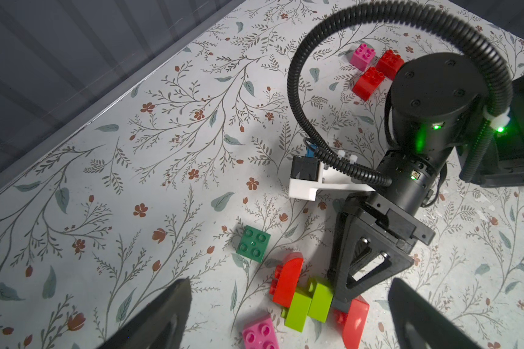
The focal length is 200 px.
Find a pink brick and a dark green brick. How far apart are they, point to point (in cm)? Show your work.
Pink brick: pixel (363, 55), depth ≈ 36.1 cm
Dark green brick: pixel (252, 247), depth ≈ 23.7 cm
Gap across the image ≈ 32.7 cm
Depth gap = 36.1 − 23.7 = 12.4 cm
Straight-line distance = √(gap across the image² + depth gap²) = √(32.7² + 12.4²) = 35.0 cm
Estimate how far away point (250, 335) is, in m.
0.209
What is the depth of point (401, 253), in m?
0.188
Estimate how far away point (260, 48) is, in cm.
36.9
